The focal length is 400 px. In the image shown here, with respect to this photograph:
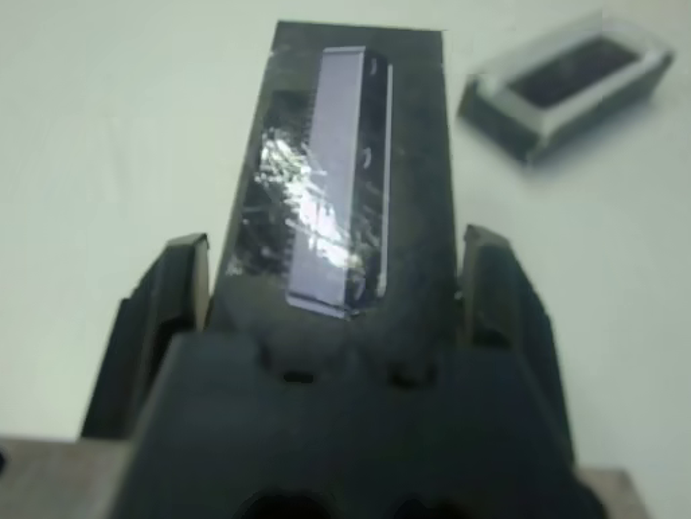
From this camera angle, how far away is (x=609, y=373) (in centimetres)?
14.6

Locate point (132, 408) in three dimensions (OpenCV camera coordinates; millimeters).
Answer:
(-33, 23, 60)

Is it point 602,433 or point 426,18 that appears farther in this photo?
point 426,18

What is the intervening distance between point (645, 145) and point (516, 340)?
0.19 meters

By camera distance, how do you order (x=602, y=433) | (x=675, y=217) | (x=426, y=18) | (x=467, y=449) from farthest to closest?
1. (x=426, y=18)
2. (x=675, y=217)
3. (x=602, y=433)
4. (x=467, y=449)

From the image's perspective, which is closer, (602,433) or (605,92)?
(602,433)

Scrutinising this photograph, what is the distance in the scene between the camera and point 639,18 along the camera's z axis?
0.895 ft

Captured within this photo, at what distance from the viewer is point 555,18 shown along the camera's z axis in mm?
269

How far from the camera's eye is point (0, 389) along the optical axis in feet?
0.45

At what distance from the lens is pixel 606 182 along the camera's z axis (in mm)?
195

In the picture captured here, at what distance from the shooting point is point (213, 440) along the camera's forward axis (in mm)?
44

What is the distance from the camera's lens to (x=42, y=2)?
277 mm

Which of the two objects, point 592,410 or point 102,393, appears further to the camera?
point 592,410

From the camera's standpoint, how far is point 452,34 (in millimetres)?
257

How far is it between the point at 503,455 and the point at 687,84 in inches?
11.29

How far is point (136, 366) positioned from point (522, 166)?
189 millimetres

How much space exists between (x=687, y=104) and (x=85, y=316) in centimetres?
32.0

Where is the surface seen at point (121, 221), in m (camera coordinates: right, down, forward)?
(-0.103, -0.018, 0.177)

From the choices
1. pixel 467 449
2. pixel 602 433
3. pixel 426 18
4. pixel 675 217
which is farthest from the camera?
pixel 426 18

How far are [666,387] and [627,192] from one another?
3.59 inches

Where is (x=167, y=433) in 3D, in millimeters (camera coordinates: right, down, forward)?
(-21, 20, 45)

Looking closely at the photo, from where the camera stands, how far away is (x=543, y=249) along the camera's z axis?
6.83 inches
